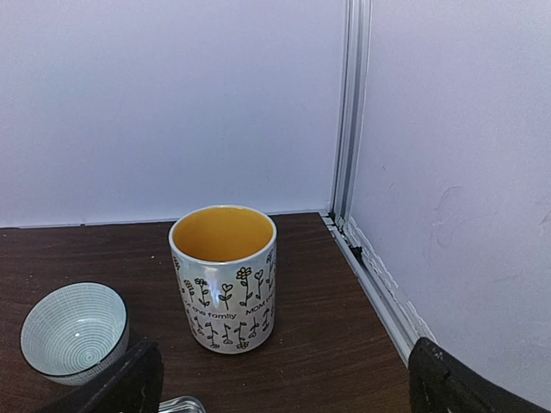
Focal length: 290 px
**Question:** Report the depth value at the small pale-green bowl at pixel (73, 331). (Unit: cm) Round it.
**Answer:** 23 centimeters or so.

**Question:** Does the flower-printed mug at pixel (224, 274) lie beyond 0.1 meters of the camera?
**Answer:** yes

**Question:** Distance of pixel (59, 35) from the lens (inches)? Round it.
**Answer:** Roughly 13 inches.

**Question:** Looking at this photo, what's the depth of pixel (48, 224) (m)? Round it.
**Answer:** About 0.45 meters.

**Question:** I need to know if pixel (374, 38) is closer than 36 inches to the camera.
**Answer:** yes

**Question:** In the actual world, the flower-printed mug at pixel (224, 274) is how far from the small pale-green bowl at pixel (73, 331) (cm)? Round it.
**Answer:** Just about 19 centimeters.

